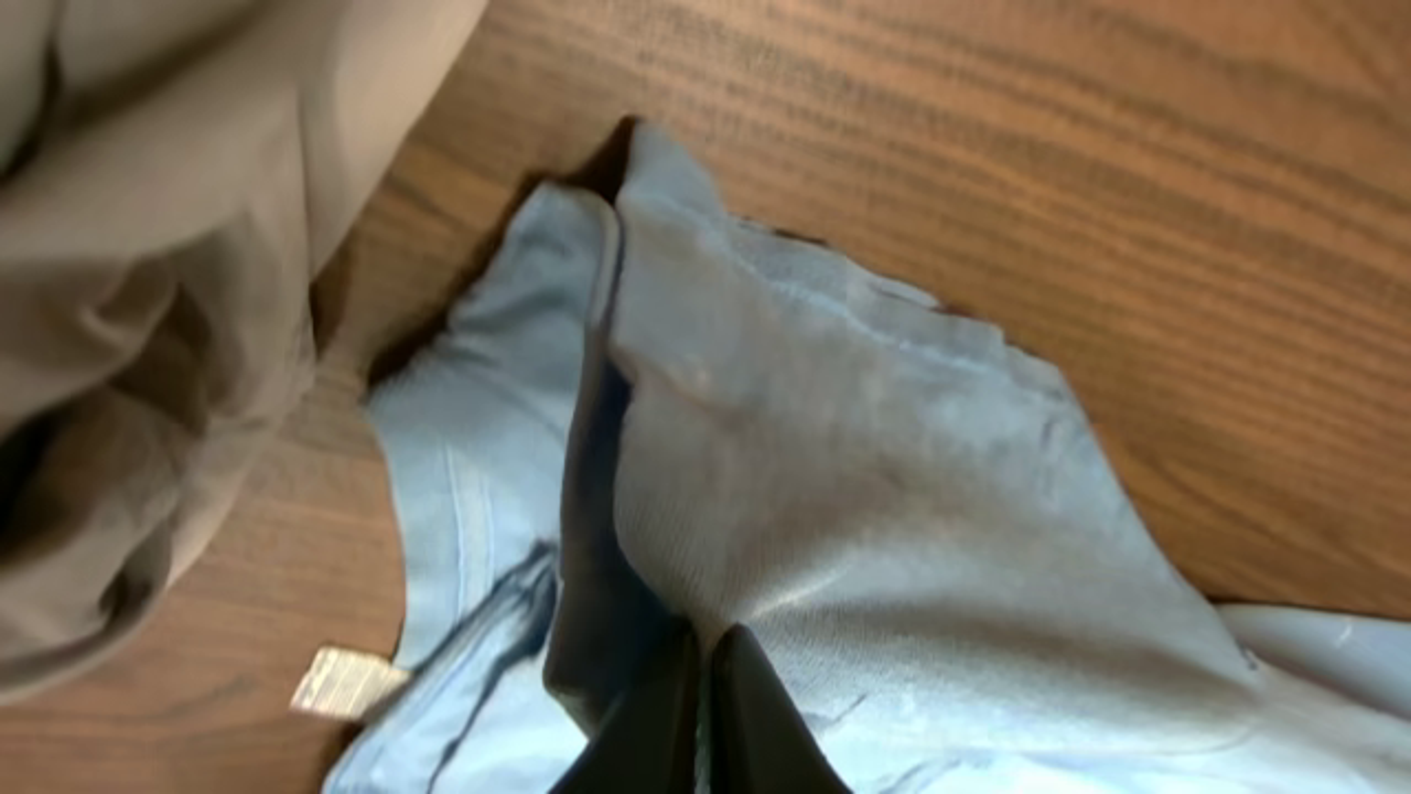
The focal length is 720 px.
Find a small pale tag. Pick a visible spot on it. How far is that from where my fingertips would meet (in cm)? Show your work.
Where the fingertips would meet: at (700, 652), depth: about 9.5 cm
Small pale tag: at (349, 682), depth: about 21.5 cm
Forward = object depth - fingertip depth = 21.5 - 9.5 = 12.0 cm
Right of the fingertips: about -10.7 cm
Down from the fingertips: about 5.2 cm
Total distance = sqrt(forward^2 + right^2 + down^2) = sqrt(12.0^2 + (-10.7)^2 + 5.2^2) = 16.9 cm
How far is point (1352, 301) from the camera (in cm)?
24.2
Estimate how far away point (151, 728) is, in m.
0.205
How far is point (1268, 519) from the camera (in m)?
0.295
